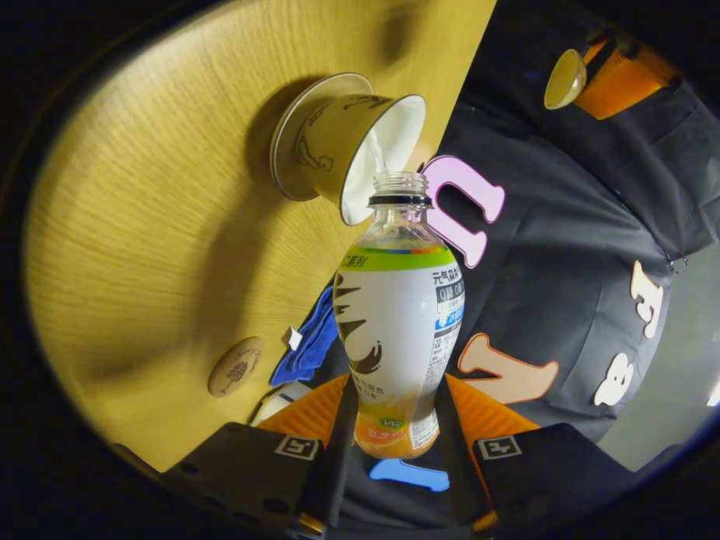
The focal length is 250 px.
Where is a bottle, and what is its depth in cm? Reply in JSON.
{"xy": [399, 297], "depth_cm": 9.1}
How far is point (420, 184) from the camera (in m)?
0.104
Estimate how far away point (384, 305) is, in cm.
9.2
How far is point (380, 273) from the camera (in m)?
0.093
